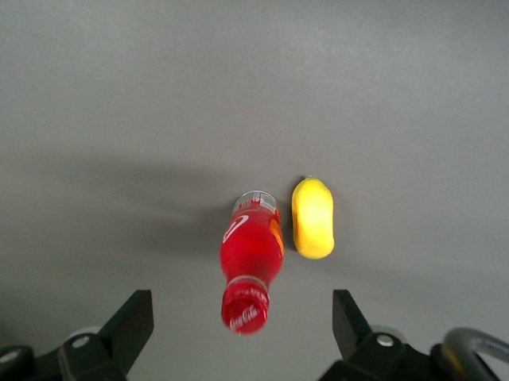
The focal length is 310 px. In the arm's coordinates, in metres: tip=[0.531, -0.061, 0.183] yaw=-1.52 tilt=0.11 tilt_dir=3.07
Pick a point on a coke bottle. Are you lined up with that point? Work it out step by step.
Coke bottle: pixel (251, 248)
Spot straight below the gripper: (246, 244)
Gap right in the image ≈ 0.005 m
Gap up in the image ≈ -0.002 m
Image right, in the arm's axes = (cos(yaw), sin(yaw)) = (cos(-1.52), sin(-1.52)) = (0.051, -0.999)
Image up, in the arm's axes = (-sin(yaw), cos(yaw)) = (0.999, 0.051)
Move = gap right × image right + gap up × image up = 0.005 × (0.051, -0.999) + (-0.002) × (0.999, 0.051) = (-0.002, -0.005) m
Target = tip + move = (0.531, -0.061) + (-0.002, -0.005) = (0.529, -0.066) m
Length of the move = √((-0.002)² + (-0.005)²) = 0.005 m
Lined up (within 0.02 m)? 0.005 < 0.02, so yes
